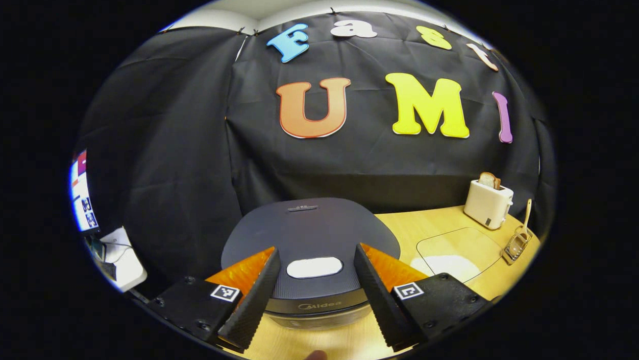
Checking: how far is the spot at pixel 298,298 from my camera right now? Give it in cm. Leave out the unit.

10

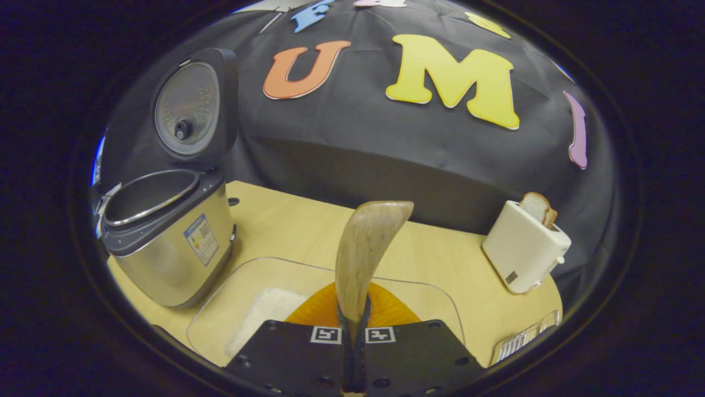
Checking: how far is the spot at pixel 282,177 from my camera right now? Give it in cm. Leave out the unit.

59

